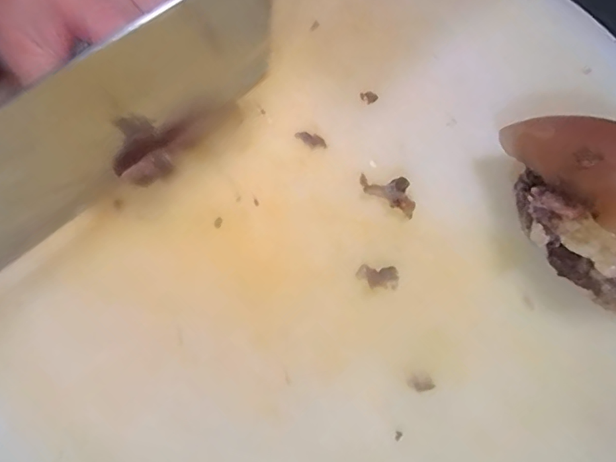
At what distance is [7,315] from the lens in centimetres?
20.8

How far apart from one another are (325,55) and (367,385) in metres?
0.17

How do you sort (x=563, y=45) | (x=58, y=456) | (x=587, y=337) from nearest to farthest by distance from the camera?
(x=58, y=456)
(x=587, y=337)
(x=563, y=45)

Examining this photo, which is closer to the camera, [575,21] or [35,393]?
[35,393]

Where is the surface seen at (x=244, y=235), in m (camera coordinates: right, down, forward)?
(-0.031, 0.001, 0.226)

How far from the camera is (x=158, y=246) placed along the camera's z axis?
223mm

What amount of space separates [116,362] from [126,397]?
15 mm

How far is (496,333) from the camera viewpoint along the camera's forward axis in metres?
0.22

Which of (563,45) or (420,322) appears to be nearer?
(420,322)

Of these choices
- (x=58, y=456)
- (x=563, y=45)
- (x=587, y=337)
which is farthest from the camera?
(x=563, y=45)

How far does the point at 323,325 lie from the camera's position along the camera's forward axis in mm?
217

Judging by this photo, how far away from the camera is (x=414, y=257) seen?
0.745 feet

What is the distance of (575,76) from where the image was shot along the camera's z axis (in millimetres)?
261

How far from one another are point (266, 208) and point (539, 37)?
0.19 meters

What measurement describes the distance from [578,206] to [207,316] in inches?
6.39

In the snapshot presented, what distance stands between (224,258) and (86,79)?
115 millimetres

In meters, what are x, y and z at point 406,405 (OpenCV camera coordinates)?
(0.041, 0.072, 0.206)

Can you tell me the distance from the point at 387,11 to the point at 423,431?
224mm

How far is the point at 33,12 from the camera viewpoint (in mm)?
189

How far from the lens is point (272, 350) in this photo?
0.697 ft

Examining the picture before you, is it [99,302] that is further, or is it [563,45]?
[563,45]

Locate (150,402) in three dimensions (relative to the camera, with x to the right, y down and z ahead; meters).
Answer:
(-0.068, 0.073, 0.205)

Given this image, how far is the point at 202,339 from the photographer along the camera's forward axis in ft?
0.70
